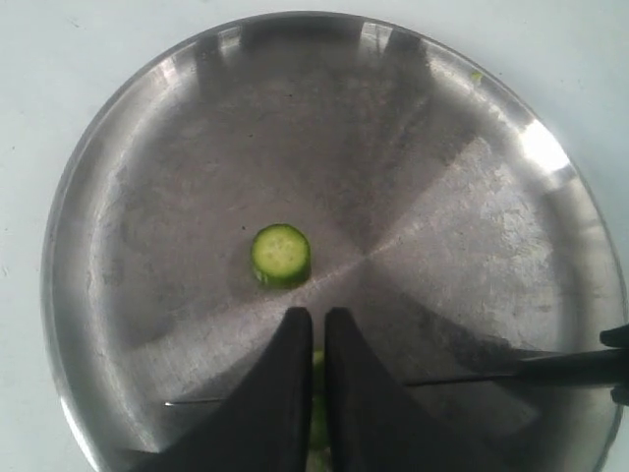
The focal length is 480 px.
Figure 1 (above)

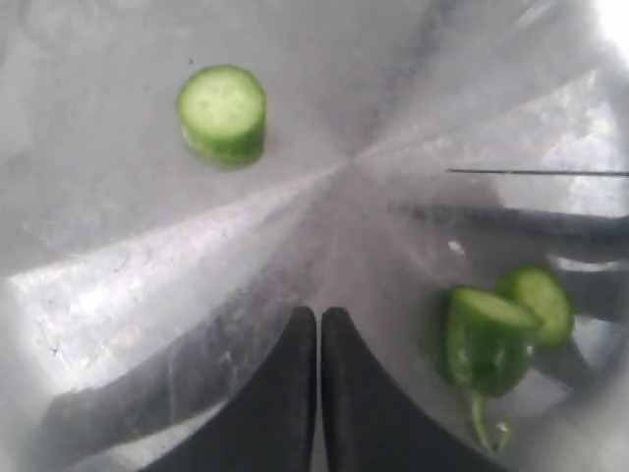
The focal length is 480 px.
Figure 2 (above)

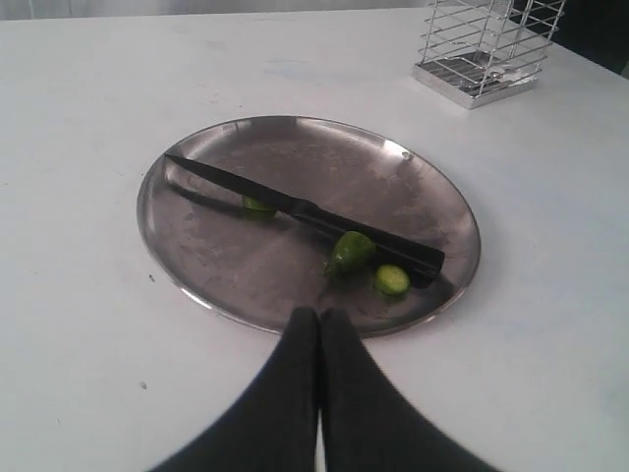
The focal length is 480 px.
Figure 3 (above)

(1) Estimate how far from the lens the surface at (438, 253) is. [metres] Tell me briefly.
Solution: 0.345 m.
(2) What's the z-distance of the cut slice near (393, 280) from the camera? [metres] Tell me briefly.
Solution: About 0.327 m from the camera.
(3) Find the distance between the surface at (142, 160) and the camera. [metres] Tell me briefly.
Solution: About 0.410 m from the camera.
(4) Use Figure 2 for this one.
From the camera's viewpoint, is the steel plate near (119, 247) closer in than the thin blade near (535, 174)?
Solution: Yes
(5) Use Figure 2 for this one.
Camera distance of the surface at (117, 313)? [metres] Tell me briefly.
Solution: Close to 0.131 m.
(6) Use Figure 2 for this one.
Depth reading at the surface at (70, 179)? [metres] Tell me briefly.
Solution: Roughly 0.137 m.
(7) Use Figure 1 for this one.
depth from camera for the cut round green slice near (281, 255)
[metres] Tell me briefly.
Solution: It's 0.203 m away.
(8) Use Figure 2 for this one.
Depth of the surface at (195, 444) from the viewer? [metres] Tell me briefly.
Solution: Looks like 0.065 m.
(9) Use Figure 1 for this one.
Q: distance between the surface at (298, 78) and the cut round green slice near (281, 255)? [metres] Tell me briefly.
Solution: Somewhere around 0.101 m.
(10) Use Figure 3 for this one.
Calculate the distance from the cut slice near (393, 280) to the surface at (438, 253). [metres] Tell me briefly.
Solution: Looks like 0.044 m.
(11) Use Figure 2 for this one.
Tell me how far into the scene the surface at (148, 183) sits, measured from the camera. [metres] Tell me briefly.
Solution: 0.141 m from the camera.
